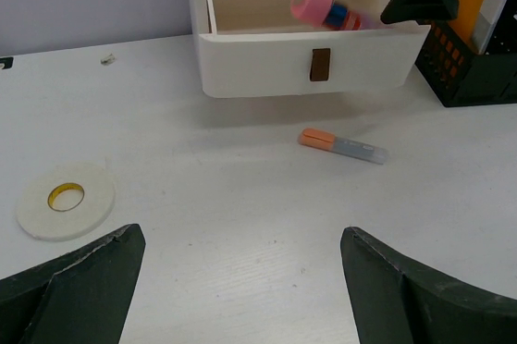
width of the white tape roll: 11.0 cm
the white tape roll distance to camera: 41.2 cm
